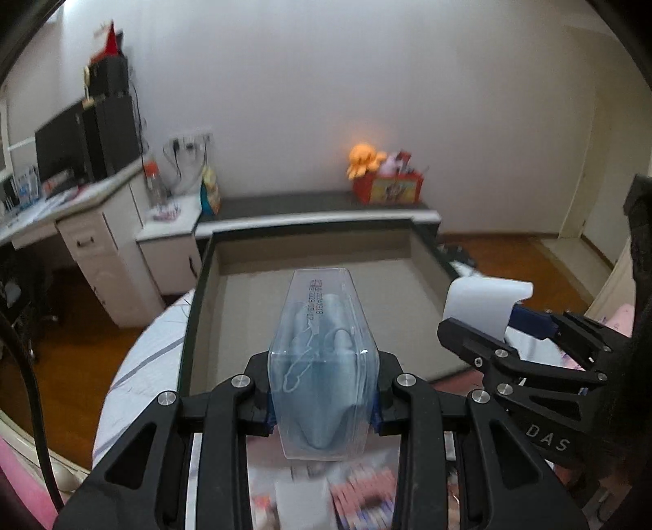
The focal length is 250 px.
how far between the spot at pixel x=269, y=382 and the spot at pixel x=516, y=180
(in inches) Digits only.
86.3

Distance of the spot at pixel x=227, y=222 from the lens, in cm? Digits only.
102.9

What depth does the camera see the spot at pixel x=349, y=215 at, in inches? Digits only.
43.1

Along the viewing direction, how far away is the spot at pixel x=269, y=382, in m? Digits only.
0.082

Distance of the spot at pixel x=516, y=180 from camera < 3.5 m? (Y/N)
Y

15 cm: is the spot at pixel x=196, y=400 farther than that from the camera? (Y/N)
N

